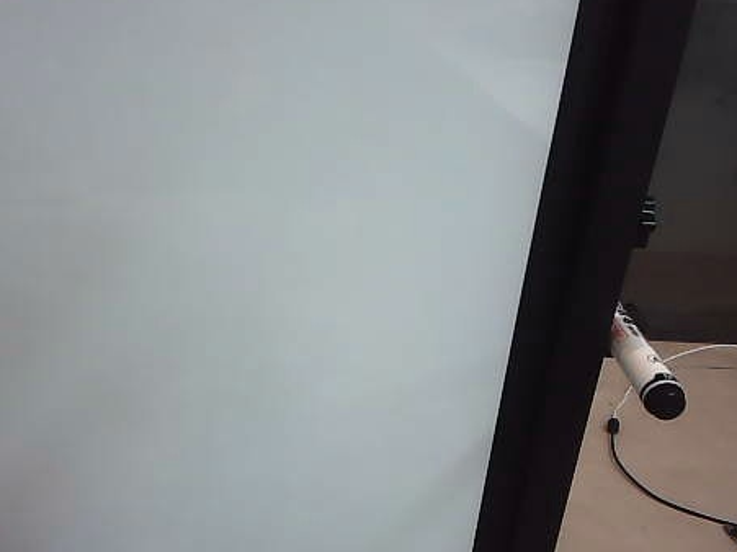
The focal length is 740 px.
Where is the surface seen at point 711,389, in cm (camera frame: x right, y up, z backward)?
(93.5, -31.1, -205.3)

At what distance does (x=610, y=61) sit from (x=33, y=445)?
0.989ft

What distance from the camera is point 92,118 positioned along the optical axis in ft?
0.938

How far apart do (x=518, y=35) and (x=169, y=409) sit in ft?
0.721

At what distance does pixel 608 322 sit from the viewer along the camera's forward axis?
1.027ft

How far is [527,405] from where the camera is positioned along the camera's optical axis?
343 mm

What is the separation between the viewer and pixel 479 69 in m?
0.285

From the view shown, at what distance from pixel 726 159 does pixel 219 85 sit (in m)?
2.039

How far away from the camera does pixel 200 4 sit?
0.271 m

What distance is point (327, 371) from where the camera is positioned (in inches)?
13.24

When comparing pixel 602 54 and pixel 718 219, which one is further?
pixel 718 219

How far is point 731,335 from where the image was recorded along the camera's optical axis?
7.484ft

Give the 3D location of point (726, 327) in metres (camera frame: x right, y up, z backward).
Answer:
(1.070, -0.156, -2.265)

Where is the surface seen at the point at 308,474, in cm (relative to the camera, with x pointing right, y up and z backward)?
(-3.0, -9.7, -35.9)

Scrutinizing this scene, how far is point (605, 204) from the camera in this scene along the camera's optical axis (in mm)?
293

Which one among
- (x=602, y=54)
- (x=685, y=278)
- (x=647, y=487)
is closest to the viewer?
(x=602, y=54)

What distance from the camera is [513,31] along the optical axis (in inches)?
11.04

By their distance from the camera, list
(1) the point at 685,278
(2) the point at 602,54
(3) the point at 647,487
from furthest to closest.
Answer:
1. (1) the point at 685,278
2. (3) the point at 647,487
3. (2) the point at 602,54

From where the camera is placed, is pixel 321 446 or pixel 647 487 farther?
pixel 647 487

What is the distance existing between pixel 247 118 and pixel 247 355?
10.6 centimetres

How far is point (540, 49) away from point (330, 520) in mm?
240

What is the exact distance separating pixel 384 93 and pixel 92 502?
9.57 inches

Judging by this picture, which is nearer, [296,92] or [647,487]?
[296,92]
